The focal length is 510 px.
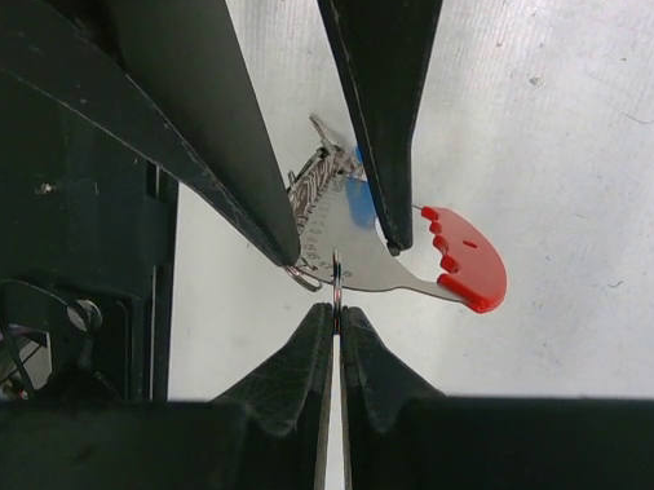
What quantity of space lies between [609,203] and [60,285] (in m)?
0.42

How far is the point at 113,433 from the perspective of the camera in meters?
0.03

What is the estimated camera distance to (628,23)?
0.953 ft

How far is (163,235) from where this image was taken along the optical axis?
15.70 inches

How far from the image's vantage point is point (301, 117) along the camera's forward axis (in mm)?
343

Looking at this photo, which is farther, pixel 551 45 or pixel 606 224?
pixel 606 224

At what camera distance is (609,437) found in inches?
1.23

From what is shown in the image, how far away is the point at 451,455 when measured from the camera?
0.03 metres

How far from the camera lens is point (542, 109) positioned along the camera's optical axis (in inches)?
12.42

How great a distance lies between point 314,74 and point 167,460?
32.4 cm

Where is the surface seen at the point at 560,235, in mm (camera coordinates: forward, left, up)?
(343, -161, 6)

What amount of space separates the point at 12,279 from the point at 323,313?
1.216 feet

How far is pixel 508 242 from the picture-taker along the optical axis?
0.35 meters

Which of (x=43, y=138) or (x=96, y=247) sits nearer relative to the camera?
(x=43, y=138)

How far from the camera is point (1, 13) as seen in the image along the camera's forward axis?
67mm

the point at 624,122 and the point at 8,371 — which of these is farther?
the point at 8,371

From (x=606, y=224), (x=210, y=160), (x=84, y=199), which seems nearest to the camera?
(x=210, y=160)

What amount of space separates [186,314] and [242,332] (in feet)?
0.16

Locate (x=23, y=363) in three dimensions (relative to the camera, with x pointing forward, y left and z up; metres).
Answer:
(0.460, 0.271, -0.106)

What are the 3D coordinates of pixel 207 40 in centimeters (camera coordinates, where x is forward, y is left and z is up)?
(10.3, 2.4, 4.1)

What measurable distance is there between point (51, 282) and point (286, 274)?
20.0 cm

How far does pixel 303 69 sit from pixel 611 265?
9.82 inches

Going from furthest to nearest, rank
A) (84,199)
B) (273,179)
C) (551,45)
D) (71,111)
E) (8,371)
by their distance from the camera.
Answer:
(8,371) > (84,199) > (71,111) > (551,45) > (273,179)
